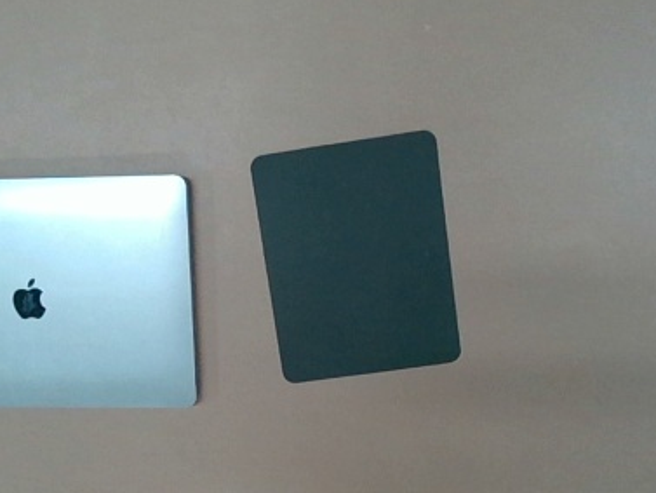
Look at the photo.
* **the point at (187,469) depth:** 0.626 metres
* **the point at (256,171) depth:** 0.604 metres
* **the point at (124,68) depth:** 0.600 metres
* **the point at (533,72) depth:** 0.596 metres
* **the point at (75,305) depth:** 0.609 metres
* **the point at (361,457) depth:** 0.623 metres
